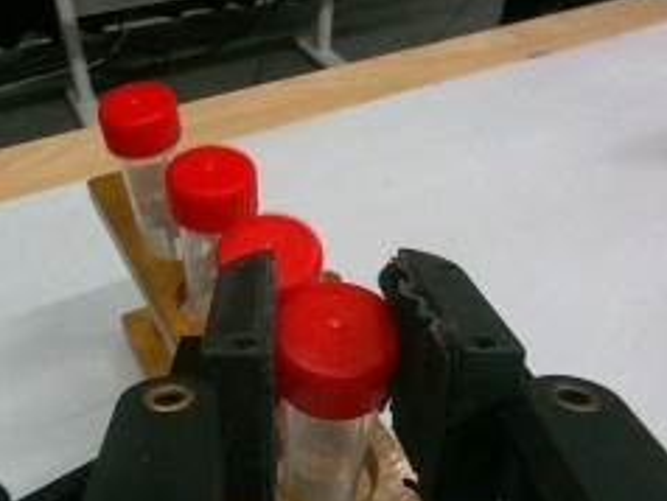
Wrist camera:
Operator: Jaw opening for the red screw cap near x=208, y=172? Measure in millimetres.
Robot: 20 millimetres.
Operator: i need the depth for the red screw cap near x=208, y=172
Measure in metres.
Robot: 0.138 metres.
